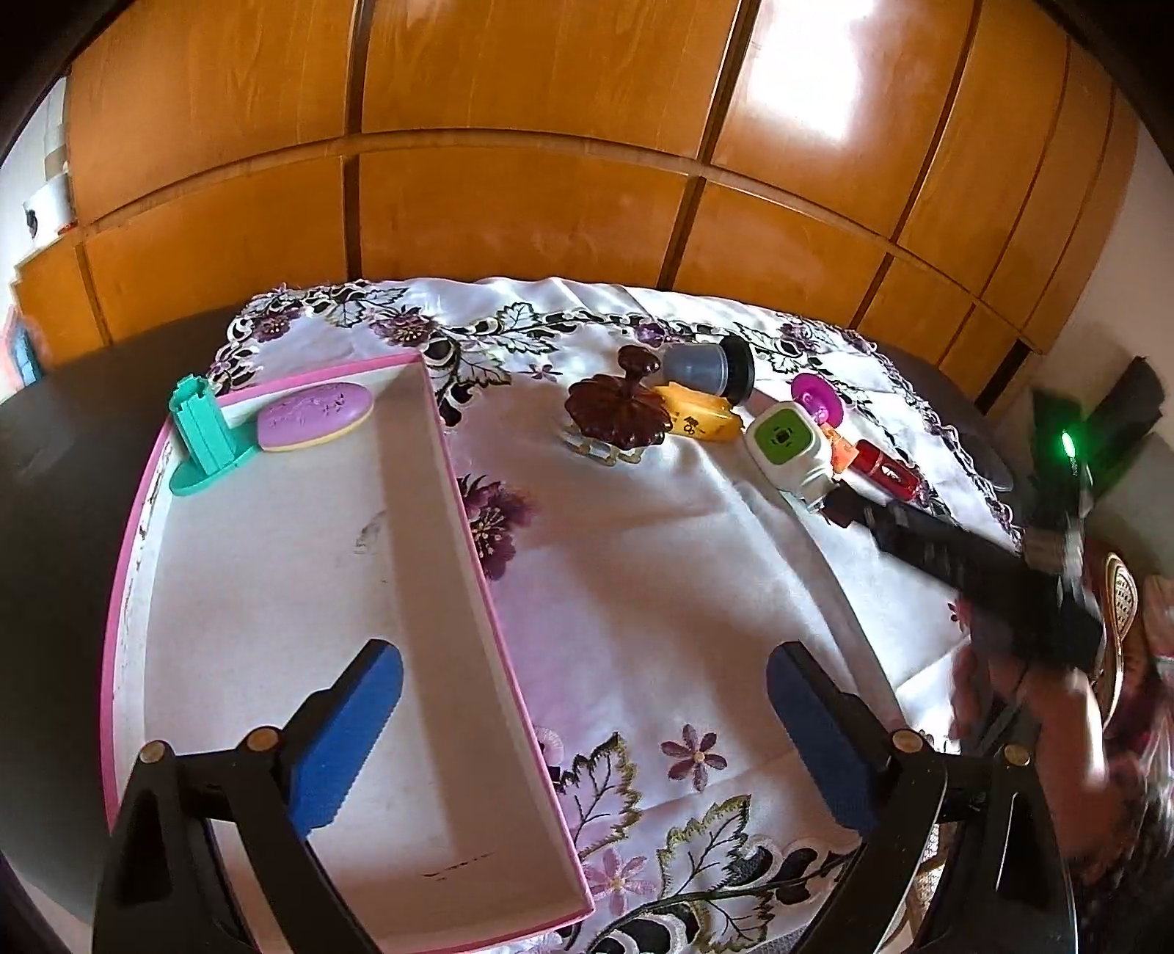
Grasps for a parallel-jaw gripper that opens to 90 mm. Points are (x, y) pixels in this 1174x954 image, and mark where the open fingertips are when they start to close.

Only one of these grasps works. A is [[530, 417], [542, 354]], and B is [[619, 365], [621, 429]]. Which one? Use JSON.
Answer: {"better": "B", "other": "misses"}

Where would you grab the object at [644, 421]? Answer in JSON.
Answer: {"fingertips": [[575, 379], [678, 416]]}

